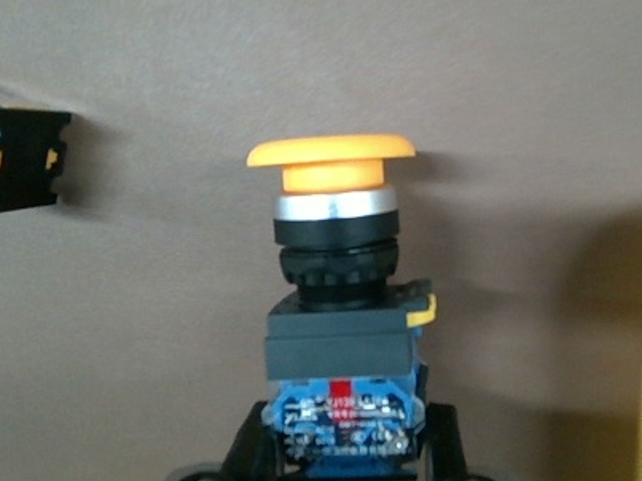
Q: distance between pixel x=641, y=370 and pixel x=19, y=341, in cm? 18.9
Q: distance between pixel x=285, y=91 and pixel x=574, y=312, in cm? 10.2
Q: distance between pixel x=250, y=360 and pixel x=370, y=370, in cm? 6.8
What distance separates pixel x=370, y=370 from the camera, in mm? 131
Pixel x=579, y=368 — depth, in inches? 6.5
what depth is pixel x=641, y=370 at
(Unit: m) 0.161
